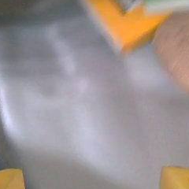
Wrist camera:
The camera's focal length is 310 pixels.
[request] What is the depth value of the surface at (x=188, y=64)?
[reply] Approximately 166 millimeters
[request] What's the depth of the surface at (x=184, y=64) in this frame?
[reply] Approximately 167 millimeters
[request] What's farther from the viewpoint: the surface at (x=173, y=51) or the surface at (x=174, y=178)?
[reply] The surface at (x=173, y=51)
